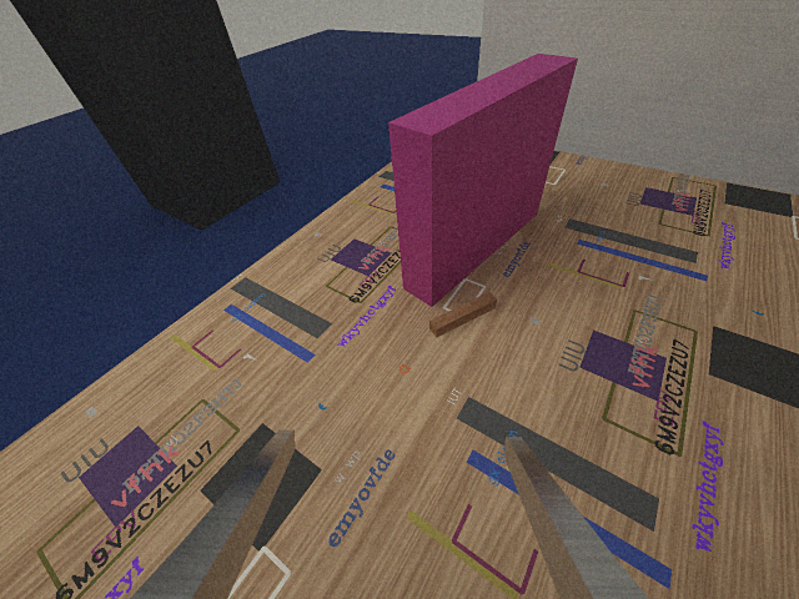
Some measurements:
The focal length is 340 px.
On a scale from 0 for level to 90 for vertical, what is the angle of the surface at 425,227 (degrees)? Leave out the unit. 90
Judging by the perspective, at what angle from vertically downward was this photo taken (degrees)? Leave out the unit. 43
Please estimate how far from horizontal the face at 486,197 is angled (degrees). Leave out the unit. 90
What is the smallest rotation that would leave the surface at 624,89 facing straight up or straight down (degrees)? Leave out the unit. 90
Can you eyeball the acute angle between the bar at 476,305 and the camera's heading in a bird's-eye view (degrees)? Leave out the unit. 66
